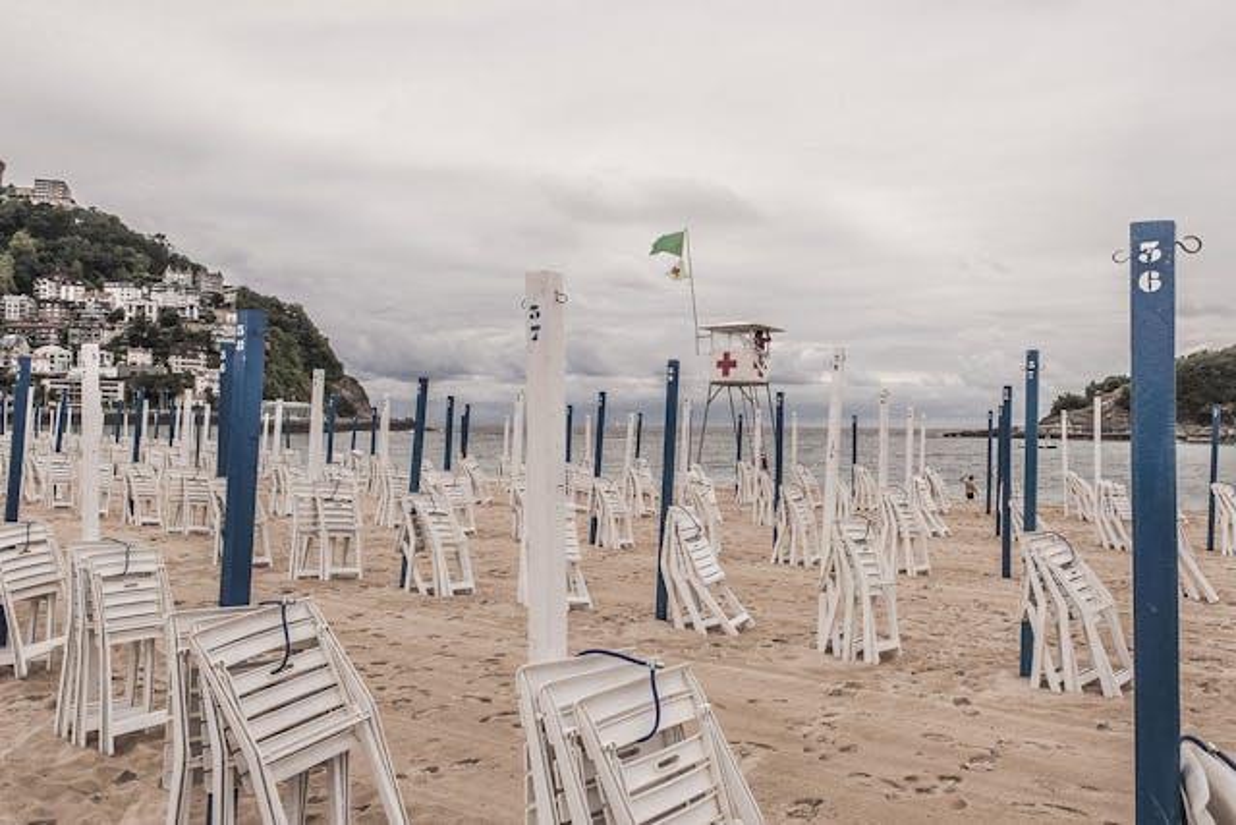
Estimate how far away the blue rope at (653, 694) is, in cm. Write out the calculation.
Edge pixels: (587, 648), (650, 739)
Actual size ≈ 34.1 cm
Apparent size = sqrt((650 - 587)^2 + (739 - 648)^2) = 111 px
Focal length ≈ 850 px
Distance = focal length * actual size / apparent size = 850 * 34.1 / 111 = 261.1 cm
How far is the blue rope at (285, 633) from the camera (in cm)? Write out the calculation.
Edge pixels: (269, 600), (283, 672)
Actual size ≈ 25.5 cm
Apparent size = sqrt((283 - 269)^2 + (672 - 600)^2) = 73 px
Distance = focal length * actual size / apparent size = 850 * 25.5 / 73 = 296.9 cm
